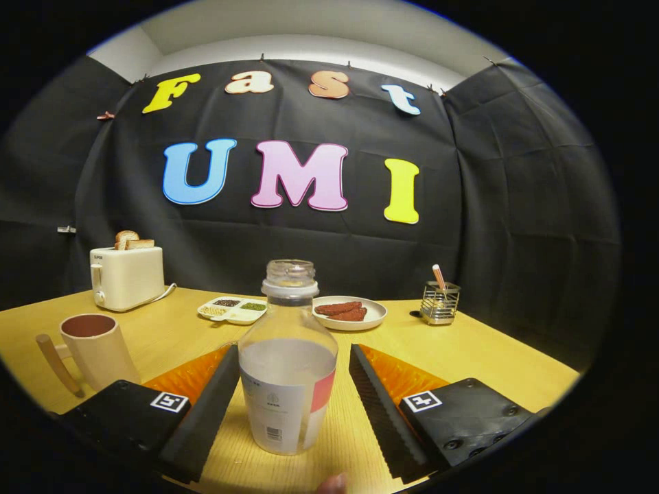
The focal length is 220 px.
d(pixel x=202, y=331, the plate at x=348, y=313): 31.7 centimeters.
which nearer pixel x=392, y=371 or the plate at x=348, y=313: Pixel x=392, y=371.
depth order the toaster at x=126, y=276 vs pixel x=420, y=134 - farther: Pixel x=420, y=134.
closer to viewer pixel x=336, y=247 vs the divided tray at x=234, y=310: The divided tray at x=234, y=310.
